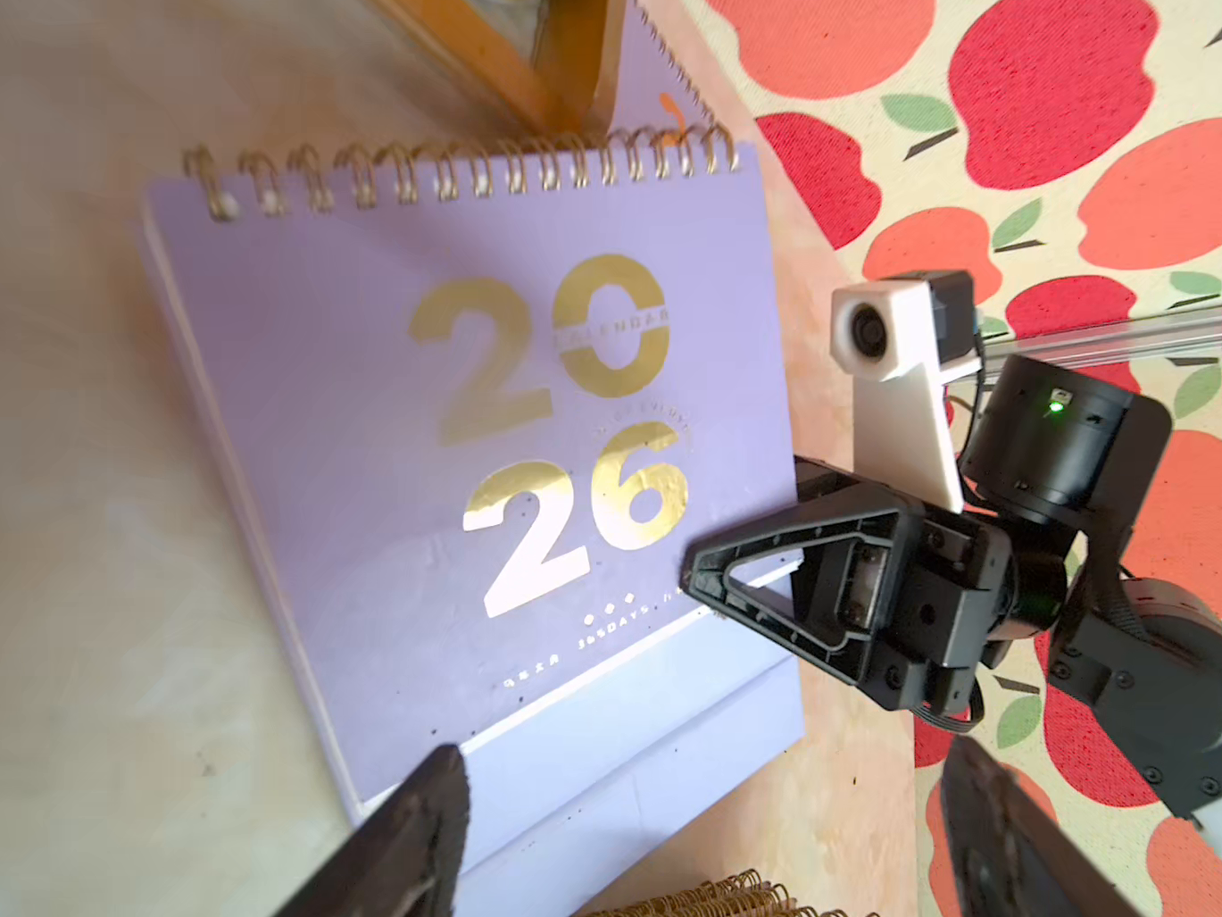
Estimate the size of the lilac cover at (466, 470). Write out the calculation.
Physical size ≈ 14.3 cm
Edge pixels: (233, 495), (789, 436)
Apparent size = √((789 - 233)² + (495 - 436)²) = 559 px
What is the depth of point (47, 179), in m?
0.123
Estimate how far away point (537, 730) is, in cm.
16.5
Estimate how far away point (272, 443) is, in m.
0.119
